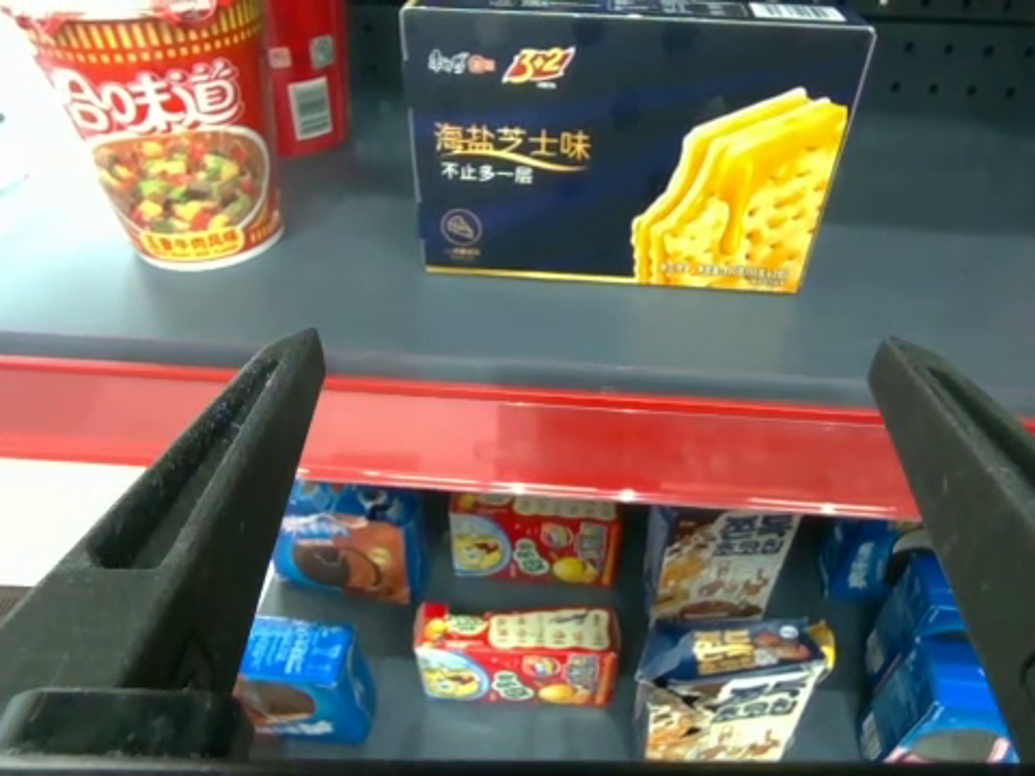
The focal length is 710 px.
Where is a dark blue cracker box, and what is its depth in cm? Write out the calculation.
Location: (635, 145)
Endpoints: (412, 146), (842, 146)
Span in the image = 842 - 412 = 430 px
True span ≈ 15.1 cm
Distance from the camera = focal length × true span / span in the image = 710 × 15.1 / 430 = 24.9 cm
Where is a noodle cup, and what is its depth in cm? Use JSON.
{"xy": [162, 130], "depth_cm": 25.1}
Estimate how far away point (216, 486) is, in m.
0.088
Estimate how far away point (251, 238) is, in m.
0.294
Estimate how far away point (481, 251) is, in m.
0.280
